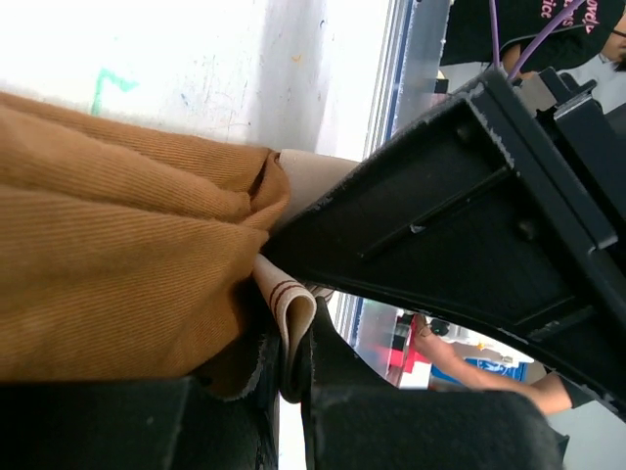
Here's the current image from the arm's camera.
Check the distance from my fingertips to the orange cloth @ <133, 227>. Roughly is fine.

4 inches

